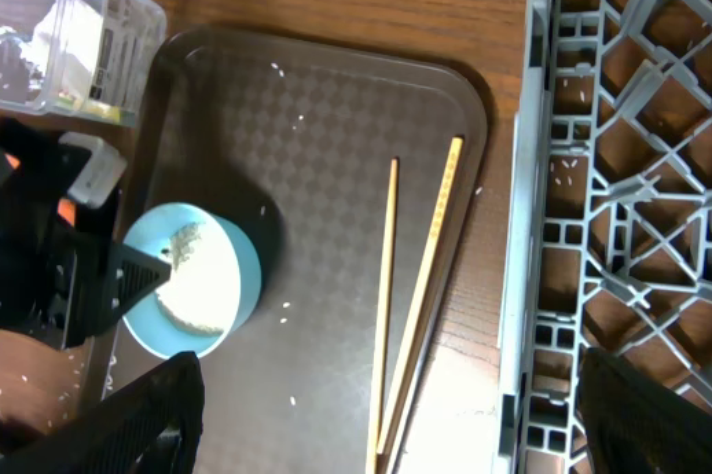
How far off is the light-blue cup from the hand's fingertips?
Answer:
Around 34.0 cm, I'd say.
